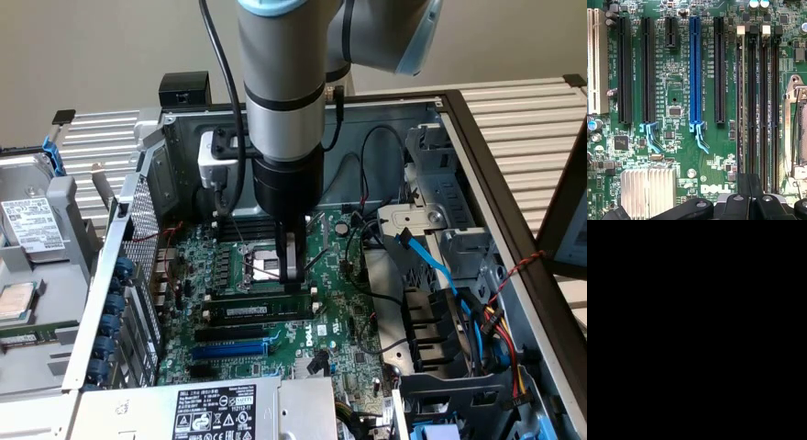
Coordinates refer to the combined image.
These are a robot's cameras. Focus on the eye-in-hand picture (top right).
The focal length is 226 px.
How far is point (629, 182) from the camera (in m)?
0.189
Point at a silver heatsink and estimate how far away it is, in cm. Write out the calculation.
Pixel: (646, 193)
Endpoints: (620, 195), (675, 194)
Size in the image = √((675 - 620)² + (195 - 194)²) = 55 px
Actual size ≈ 4.6 cm
Distance = focal length · actual size / size in the image = 226 · 4.6 / 55 = 18.9 cm
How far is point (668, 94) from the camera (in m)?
0.199
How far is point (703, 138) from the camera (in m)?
0.200
